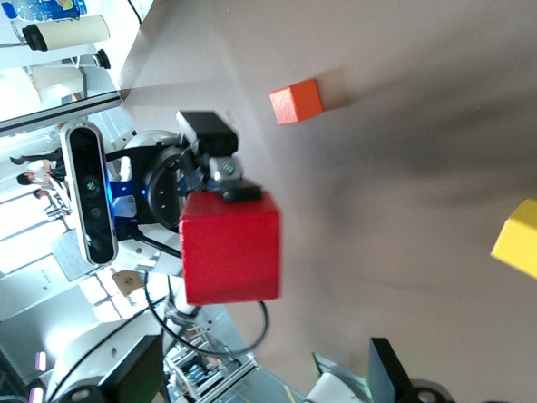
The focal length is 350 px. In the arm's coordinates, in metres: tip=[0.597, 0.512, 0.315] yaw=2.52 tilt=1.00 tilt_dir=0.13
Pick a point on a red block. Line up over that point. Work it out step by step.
Red block: at (229, 246)
Spot straight below the gripper: (531, 131)
Error right in the image: about -0.073 m
Error up in the image: about -0.009 m
Image right, in the arm's axes = (cos(yaw), sin(yaw)) = (cos(2.52), sin(2.52)) = (-0.813, 0.582)
Image up, in the arm's axes = (-sin(yaw), cos(yaw)) = (-0.582, -0.813)
Move = error right * image right + error up * image up = -0.073 * (-0.813, 0.582) + (-0.009) * (-0.582, -0.813) = (0.065, -0.035) m
New position = tip + move = (0.597, 0.512) + (0.065, -0.035) = (0.662, 0.477) m
Distance to move = sqrt(0.065^2 + (-0.035)^2) = 0.074 m
Lined up already (within 0.02 m)? 0.074 >= 0.02, so no
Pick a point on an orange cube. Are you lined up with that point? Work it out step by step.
Orange cube: at (296, 101)
Spot straight below the gripper: (531, 131)
Error right in the image: about -0.275 m
Error up in the image: about -0.048 m, after correcting for the viewing angle (in raw pixels, the point is above the landing spot)
Image right, in the arm's axes = (cos(yaw), sin(yaw)) = (cos(2.52), sin(2.52)) = (-0.813, 0.582)
Image up, in the arm's axes = (-sin(yaw), cos(yaw)) = (-0.582, -0.813)
Move = error right * image right + error up * image up = -0.275 * (-0.813, 0.582) + (-0.048) * (-0.582, -0.813) = (0.252, -0.121) m
New position = tip + move = (0.597, 0.512) + (0.252, -0.121) = (0.849, 0.391) m
Distance to move = sqrt(0.252^2 + (-0.121)^2) = 0.280 m
Lined up (within 0.02 m)? 0.280 >= 0.02, so no
